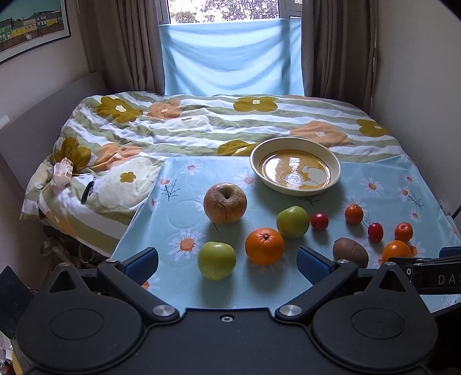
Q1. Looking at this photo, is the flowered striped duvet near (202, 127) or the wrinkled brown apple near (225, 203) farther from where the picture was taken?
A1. the flowered striped duvet

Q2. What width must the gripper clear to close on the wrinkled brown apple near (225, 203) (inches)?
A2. 2.8 inches

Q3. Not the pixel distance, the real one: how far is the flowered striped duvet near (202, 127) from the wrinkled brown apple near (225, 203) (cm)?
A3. 84.0 centimeters

